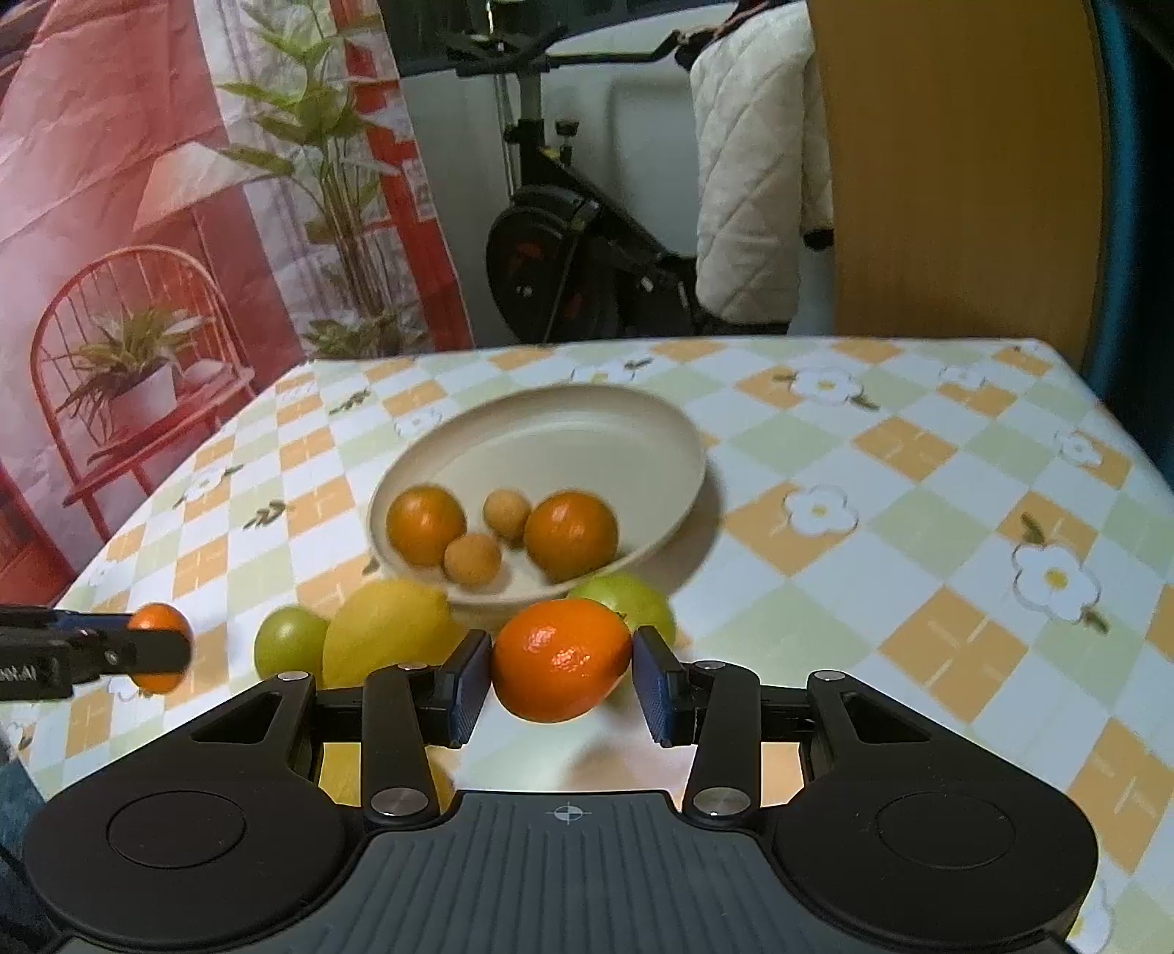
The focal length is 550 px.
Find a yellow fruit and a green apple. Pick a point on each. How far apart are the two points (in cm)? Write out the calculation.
Yellow fruit: at (393, 621), depth ≈ 21.0 cm
Green apple: at (625, 594), depth ≈ 20.6 cm
Offset across the image ≈ 9.3 cm
Depth offset = 21.0 - 20.6 = 0.4 cm
Distance = √(offset across the image² + depth offset²) = √(9.3² + 0.4²) = 9.3 cm
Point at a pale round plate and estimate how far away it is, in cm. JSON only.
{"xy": [621, 445], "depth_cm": 34.3}
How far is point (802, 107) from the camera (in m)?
0.534
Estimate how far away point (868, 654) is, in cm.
20.2
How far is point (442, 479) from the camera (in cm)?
35.6
